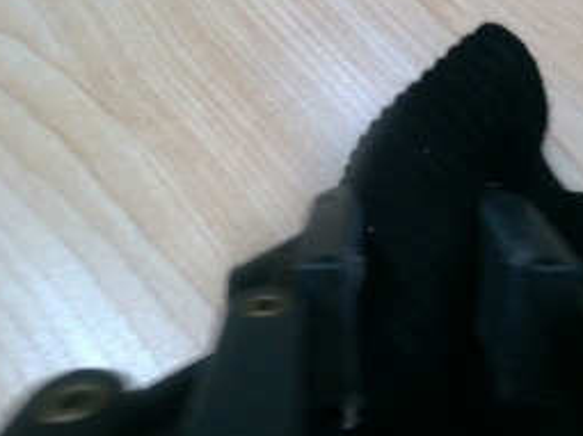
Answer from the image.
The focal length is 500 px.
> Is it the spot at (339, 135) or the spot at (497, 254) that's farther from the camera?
spot at (339, 135)
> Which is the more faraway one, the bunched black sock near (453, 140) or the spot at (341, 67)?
spot at (341, 67)
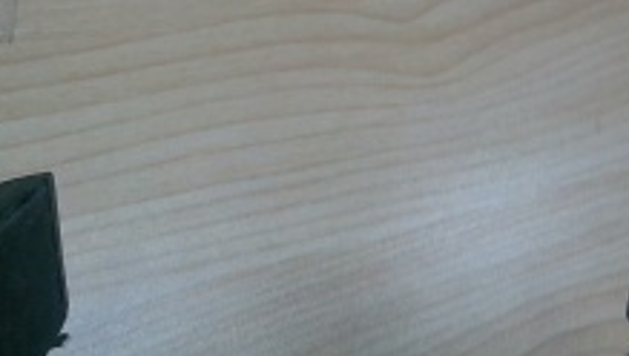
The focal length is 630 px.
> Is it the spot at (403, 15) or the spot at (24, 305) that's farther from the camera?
spot at (403, 15)
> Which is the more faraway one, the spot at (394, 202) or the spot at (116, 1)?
spot at (116, 1)
